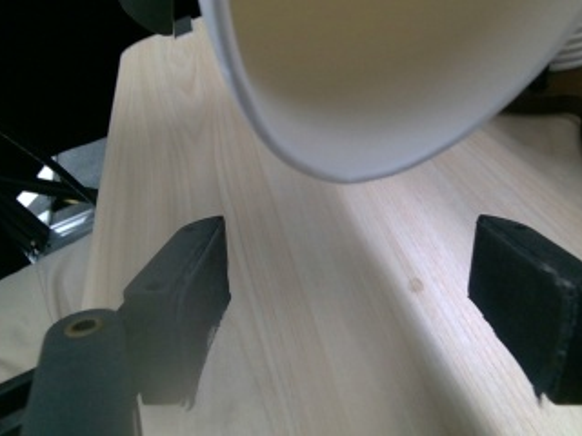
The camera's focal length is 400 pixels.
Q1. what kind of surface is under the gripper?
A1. It's a light wood-grain tabletop.

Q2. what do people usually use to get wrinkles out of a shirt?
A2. An iron

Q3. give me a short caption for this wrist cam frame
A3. Gripper open below a pale curved object

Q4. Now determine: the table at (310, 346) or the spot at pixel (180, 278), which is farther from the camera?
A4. table at (310, 346)

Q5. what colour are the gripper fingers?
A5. Dark grey to black

